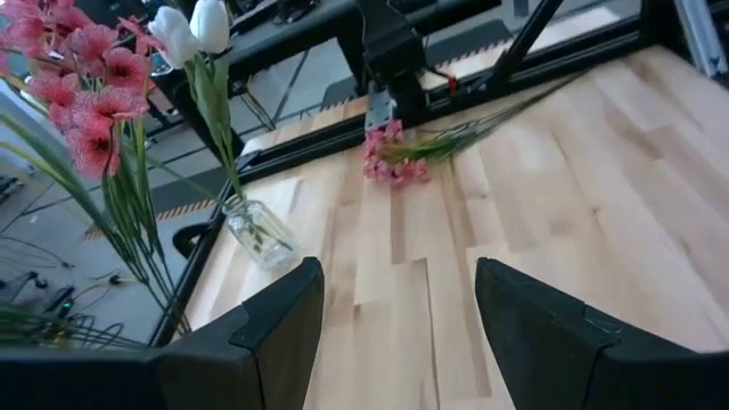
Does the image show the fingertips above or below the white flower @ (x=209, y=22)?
below

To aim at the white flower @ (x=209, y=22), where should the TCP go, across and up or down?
left: 6.0 inches, then up: 4.0 inches

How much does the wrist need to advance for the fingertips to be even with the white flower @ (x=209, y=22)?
approx. 10.5 inches

